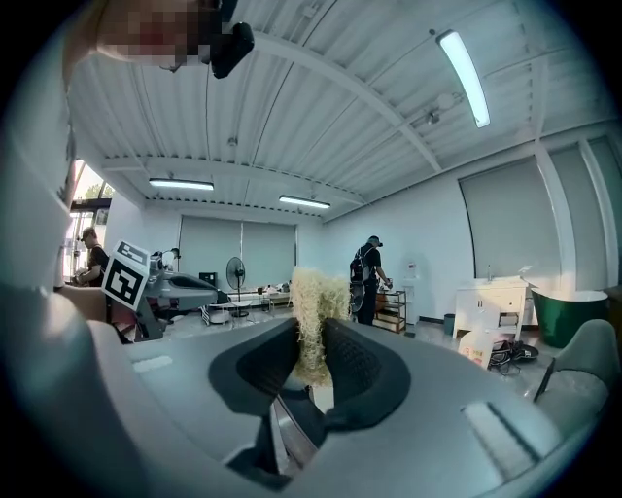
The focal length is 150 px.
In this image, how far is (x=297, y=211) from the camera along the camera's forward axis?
4.361 metres

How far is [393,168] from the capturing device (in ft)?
7.458

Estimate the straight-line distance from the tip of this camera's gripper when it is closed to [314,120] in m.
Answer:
1.976

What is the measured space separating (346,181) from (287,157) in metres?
1.302

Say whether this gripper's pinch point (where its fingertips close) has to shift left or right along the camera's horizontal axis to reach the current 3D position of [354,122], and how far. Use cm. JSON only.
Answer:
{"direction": "right", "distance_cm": 47.9}

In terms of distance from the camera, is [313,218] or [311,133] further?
[313,218]

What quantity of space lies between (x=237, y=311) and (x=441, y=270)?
4358 mm

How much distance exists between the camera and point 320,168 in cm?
235.4

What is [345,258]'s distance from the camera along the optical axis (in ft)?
13.367

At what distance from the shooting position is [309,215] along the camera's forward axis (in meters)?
4.716

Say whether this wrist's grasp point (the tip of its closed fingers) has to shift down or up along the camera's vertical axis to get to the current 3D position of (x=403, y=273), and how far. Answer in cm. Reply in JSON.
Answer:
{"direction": "down", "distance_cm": 51.0}

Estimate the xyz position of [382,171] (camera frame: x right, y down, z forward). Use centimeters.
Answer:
(125.7, -137.1, 239.2)

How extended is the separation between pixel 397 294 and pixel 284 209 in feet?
11.751

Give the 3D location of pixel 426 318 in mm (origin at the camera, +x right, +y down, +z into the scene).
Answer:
(2083, 1359, 2166)

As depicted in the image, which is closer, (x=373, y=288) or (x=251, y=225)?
(x=373, y=288)

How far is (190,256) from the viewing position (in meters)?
3.095

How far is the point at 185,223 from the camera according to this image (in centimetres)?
309.7

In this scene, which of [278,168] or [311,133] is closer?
[311,133]

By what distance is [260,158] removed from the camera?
197.8 centimetres

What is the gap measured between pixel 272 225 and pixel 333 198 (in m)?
1.954

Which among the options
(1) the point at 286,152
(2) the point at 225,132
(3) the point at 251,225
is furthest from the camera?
(3) the point at 251,225

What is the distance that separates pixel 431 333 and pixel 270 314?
3258 mm

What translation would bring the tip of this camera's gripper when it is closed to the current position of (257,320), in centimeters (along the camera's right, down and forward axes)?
(-122.8, 155.6, 271.6)

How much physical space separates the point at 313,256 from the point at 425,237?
3.163 metres

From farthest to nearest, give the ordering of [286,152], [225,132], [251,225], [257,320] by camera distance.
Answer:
[251,225]
[257,320]
[286,152]
[225,132]

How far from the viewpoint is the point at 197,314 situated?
8.867ft

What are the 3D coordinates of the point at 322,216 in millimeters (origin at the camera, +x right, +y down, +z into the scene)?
(263, -1002, 4904)
